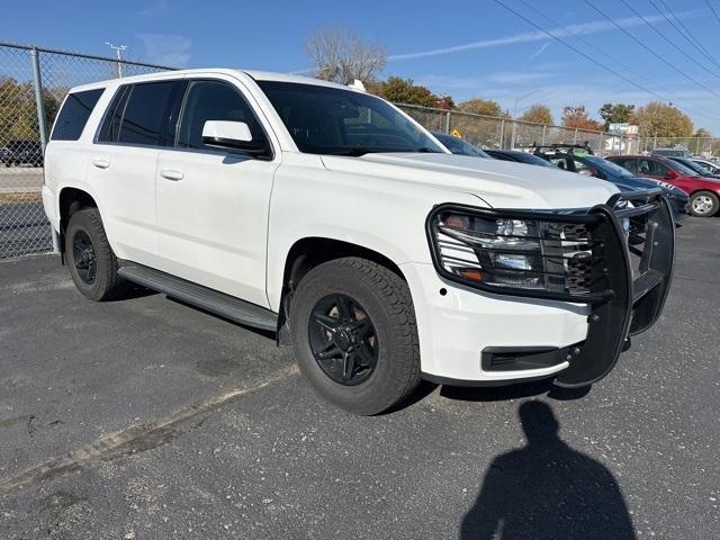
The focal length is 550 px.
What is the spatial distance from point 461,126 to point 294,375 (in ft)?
61.2

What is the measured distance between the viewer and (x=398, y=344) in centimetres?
280

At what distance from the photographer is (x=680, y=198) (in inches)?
491

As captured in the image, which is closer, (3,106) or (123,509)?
(123,509)

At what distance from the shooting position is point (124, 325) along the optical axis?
4668 millimetres

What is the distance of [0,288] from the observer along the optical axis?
229 inches

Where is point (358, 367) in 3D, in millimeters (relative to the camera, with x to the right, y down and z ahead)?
(-10, 566, 3188)

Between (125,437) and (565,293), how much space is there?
2.40m

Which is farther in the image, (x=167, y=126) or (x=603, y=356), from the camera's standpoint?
(x=167, y=126)

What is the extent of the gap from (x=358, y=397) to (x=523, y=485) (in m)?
0.98

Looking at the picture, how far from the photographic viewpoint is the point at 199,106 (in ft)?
13.1

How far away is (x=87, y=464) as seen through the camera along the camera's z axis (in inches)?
107

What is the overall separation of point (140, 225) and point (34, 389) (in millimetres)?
1453

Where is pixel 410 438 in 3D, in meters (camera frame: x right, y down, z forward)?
(0.28, 0.93, 3.03)

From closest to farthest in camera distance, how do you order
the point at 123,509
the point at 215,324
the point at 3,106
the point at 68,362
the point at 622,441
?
the point at 123,509, the point at 622,441, the point at 68,362, the point at 215,324, the point at 3,106

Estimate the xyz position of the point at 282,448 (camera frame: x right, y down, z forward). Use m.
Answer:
(-0.41, 0.95, 2.91)

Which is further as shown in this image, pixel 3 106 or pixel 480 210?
pixel 3 106

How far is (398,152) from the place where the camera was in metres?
3.83

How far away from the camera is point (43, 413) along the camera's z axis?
126 inches

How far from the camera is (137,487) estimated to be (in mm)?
2549

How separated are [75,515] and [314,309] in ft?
5.04

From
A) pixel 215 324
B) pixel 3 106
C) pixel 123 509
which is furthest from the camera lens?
pixel 3 106

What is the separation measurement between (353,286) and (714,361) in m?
3.19
